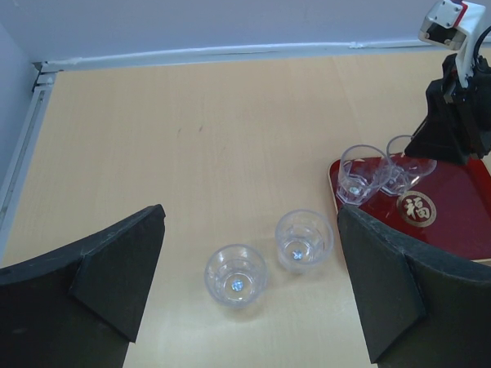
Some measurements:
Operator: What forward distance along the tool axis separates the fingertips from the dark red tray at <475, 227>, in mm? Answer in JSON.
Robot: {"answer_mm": 135}
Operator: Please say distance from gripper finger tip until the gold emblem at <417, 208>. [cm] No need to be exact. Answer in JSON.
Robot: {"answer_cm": 37}
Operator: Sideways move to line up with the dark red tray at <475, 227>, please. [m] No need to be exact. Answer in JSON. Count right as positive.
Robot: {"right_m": 0.29}
